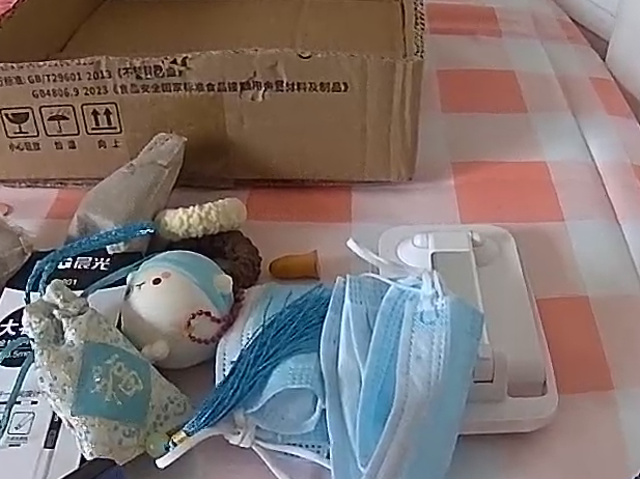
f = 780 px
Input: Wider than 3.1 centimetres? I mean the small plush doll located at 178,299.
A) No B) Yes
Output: B) Yes
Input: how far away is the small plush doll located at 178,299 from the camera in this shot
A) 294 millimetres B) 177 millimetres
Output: A) 294 millimetres
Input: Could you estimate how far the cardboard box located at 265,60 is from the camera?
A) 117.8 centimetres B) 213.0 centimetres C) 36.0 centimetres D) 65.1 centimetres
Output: C) 36.0 centimetres
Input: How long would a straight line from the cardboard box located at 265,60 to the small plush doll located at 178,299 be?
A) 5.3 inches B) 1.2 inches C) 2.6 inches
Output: A) 5.3 inches
